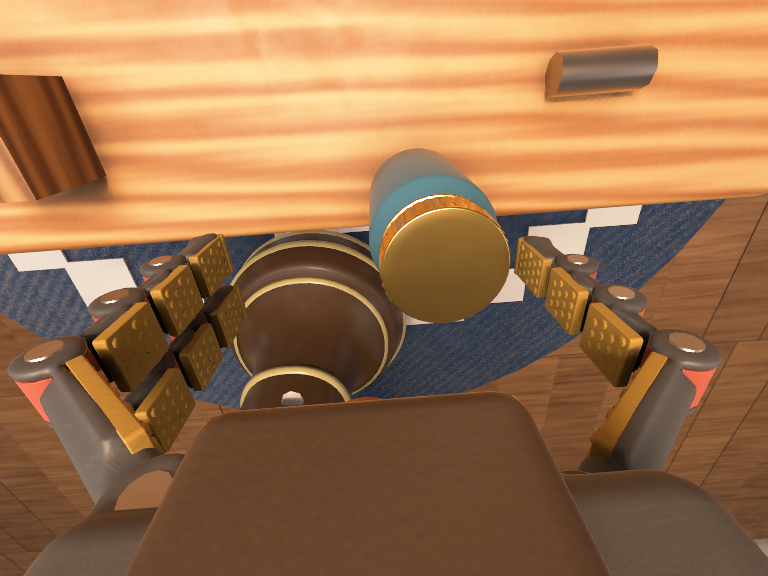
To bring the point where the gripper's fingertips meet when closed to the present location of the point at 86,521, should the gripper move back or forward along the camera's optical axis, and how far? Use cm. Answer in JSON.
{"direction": "back", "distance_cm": 12.1}

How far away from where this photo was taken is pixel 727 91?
0.766 ft

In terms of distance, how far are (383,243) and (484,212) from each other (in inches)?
1.80

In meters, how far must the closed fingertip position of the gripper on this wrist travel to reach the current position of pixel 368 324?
0.778

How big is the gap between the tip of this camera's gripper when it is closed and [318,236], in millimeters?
851

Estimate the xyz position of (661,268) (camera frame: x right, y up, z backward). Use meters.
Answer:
(0.899, 0.063, -1.145)

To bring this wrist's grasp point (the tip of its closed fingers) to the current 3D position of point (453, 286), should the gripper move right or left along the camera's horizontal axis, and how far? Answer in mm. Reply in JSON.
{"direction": "right", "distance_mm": 35}

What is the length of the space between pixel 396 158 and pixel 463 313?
117 mm

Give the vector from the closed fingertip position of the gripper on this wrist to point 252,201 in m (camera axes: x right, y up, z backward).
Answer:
(-0.093, 0.053, -0.091)

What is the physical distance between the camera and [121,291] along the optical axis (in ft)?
0.361

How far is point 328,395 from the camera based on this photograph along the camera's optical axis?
71.5cm

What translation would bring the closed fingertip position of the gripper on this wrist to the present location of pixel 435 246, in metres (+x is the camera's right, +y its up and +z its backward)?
(0.026, 0.007, 0.019)

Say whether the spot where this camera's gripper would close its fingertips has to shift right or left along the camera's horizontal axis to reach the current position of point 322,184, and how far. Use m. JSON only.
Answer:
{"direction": "left", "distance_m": 0.041}

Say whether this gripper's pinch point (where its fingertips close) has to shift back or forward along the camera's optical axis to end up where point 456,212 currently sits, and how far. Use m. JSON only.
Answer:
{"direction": "back", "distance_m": 0.026}

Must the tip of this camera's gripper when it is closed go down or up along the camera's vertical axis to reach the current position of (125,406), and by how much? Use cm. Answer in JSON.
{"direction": "down", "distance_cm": 3.4}

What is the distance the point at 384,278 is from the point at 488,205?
2.57 inches

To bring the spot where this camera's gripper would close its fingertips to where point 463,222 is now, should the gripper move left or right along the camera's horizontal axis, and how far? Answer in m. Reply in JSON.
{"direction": "right", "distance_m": 0.036}

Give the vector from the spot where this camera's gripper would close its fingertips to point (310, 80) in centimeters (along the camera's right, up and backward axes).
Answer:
(-4.3, 12.0, -5.4)

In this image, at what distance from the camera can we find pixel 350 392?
0.839 meters

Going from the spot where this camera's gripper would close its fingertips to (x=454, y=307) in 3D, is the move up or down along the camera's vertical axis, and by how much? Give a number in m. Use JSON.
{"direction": "down", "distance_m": 0.020}
